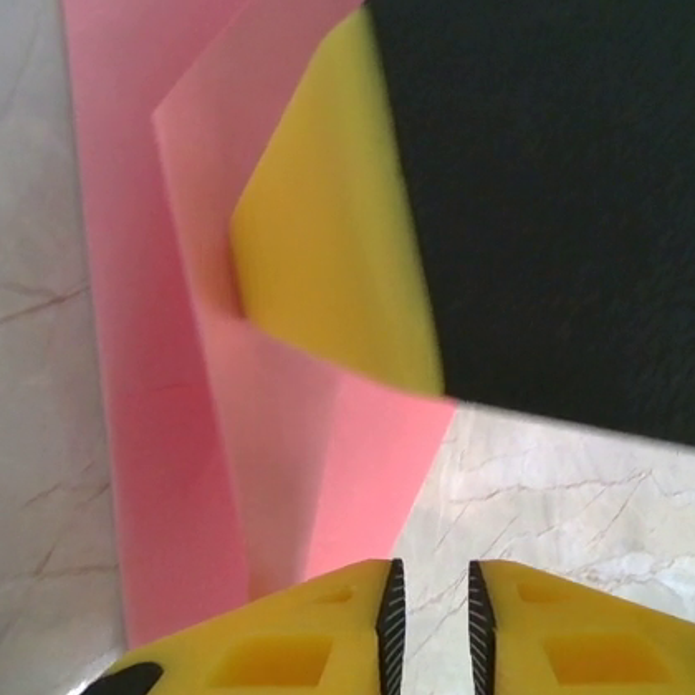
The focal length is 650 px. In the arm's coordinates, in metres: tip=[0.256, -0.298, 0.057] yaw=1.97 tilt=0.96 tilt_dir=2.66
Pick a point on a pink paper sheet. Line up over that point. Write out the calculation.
Pink paper sheet: pixel (268, 469)
Spot straight below the gripper: (272, 552)
Offset right in the picture ≈ -0.001 m
Offset up in the picture ≈ 0.015 m
Picture right, in the arm's axes = (cos(yaw), sin(yaw)) = (cos(1.97), sin(1.97)) = (-0.389, 0.921)
Picture up, in the arm's axes = (-sin(yaw), cos(yaw)) = (-0.921, -0.389)
Move = offset right · picture right + offset up · picture up = -0.001 · (-0.389, 0.921) + 0.015 · (-0.921, -0.389) = (-0.013, -0.007) m
Target = tip + move = (0.256, -0.298) + (-0.013, -0.007) = (0.243, -0.305) m
Distance to move = √((-0.013)² + (-0.007)²) = 0.015 m
Lined up before the move (within 0.02 m)? 0.015 < 0.02, so yes
